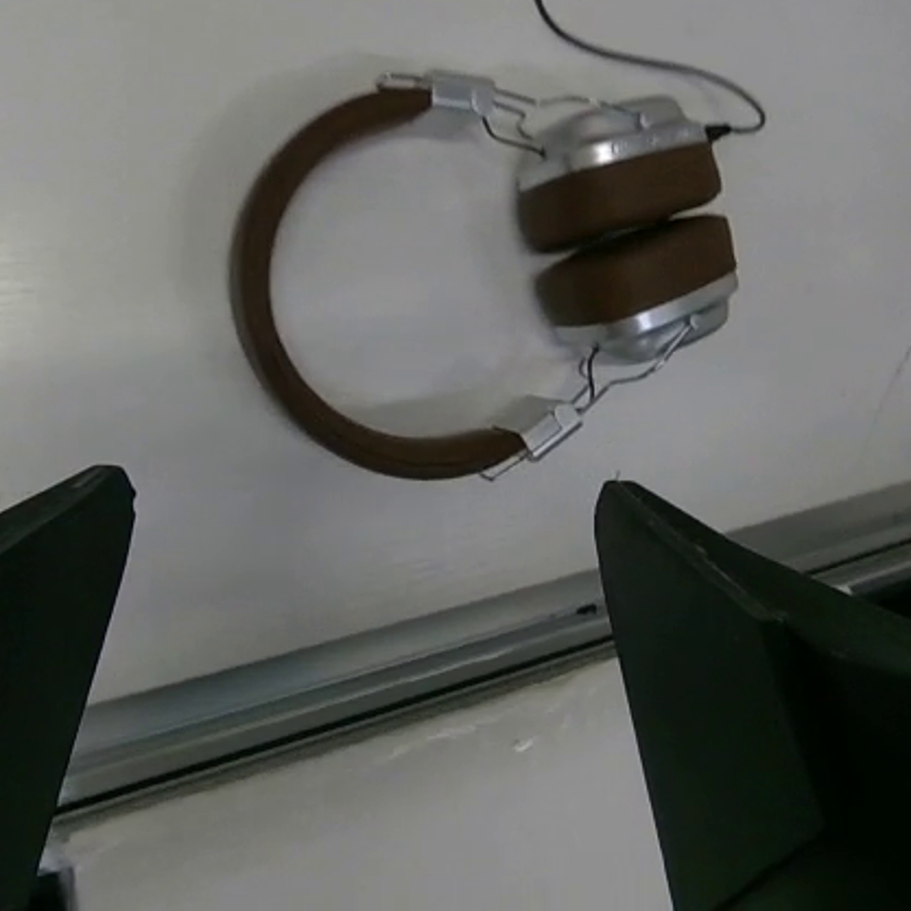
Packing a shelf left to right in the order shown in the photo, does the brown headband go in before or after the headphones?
Before.
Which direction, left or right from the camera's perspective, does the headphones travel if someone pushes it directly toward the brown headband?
Left.
